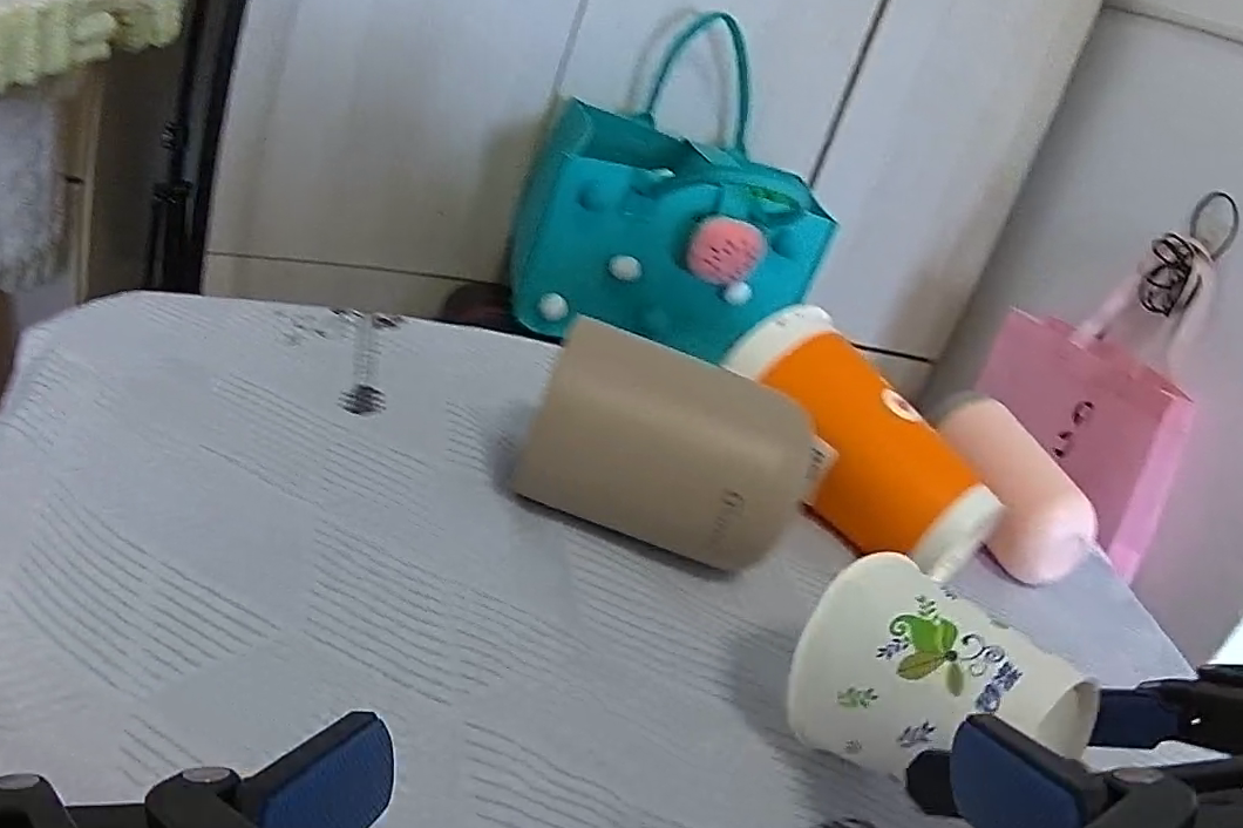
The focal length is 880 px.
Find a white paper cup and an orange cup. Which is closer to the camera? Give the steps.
White paper cup: at (923, 671), depth ≈ 23.4 cm
Orange cup: at (876, 436), depth ≈ 38.4 cm
Compare the depths: 23.4 < 38.4
Closer to the camera: white paper cup
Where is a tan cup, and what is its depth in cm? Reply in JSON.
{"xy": [664, 461], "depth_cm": 31.7}
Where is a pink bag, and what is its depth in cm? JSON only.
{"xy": [1111, 427], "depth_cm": 92.6}
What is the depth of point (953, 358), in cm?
129.9
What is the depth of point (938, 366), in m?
1.327
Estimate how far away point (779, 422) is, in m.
0.332
